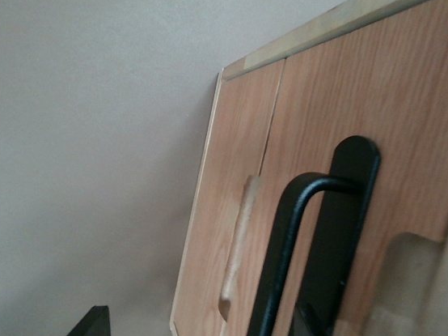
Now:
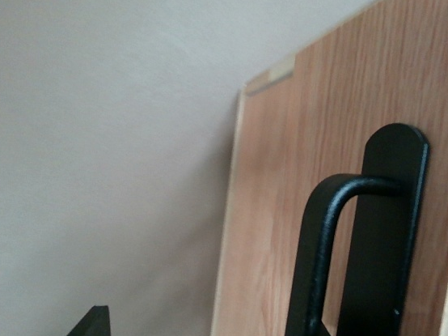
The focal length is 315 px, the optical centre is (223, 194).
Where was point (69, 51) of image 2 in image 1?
[50, 17]
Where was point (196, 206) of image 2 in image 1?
[167, 182]
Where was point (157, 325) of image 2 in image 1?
[122, 291]
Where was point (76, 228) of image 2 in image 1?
[49, 194]
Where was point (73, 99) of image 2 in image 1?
[52, 67]
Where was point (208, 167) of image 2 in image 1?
[182, 145]
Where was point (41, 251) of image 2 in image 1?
[13, 213]
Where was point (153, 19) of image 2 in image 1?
out of view
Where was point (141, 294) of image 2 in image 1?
[109, 260]
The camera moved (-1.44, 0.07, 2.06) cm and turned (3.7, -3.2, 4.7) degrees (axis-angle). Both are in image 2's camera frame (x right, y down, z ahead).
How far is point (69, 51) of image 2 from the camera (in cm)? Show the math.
In image 1: (50, 17)
Lens distortion: small
With the camera's turn undone = (50, 17) rotated by (-3.7, 3.2, -4.7) degrees = (65, 60)
Parallax in y = 60 − 51 = 9 px, too small to triangulate
Estimated depth ≈ 30.8 cm
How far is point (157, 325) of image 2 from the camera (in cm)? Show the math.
In image 1: (122, 291)
Lens distortion: small
With the camera's turn undone = (122, 291) rotated by (-3.7, 3.2, -4.7) degrees = (148, 319)
Parallax in x = 148 − 157 = -9 px, too small to triangulate
Estimated depth ≈ 36.4 cm
